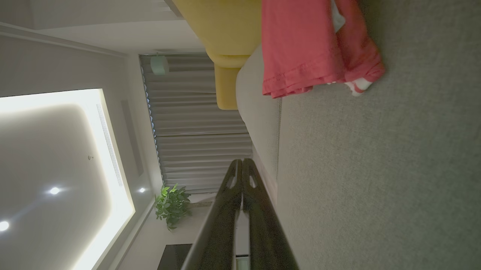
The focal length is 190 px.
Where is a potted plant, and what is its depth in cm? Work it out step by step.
Pixel: (171, 204)
Edge pixels: (171, 186), (173, 229)
Span in pixels = sqrt((173 - 171)^2 + (229 - 186)^2) = 43 px
True span: about 80.3 cm
Depth = focal length * true span / span in pixels = 190 * 80.3 / 43 = 354.8 cm
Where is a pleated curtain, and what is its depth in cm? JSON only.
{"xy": [198, 124], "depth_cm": 380.2}
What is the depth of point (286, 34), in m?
0.18
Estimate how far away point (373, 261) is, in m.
0.15
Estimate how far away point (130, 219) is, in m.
3.34
